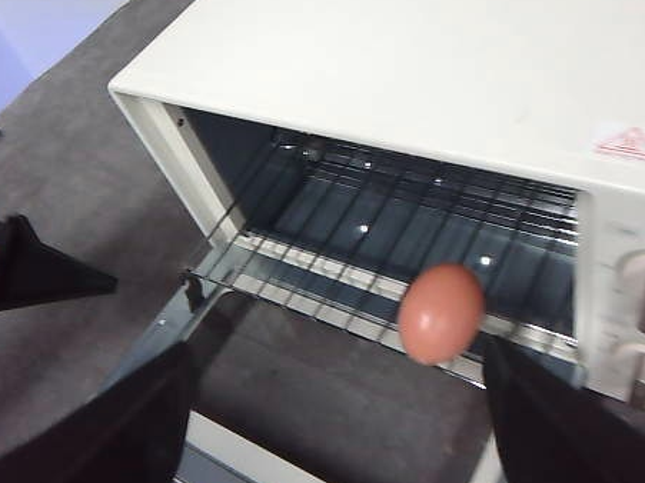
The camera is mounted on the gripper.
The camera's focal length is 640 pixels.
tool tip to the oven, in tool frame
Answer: right by 3.5 in, up by 0.4 in, forward by 7.2 in
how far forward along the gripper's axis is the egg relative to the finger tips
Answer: 8.4 in
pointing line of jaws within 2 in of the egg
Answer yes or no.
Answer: no
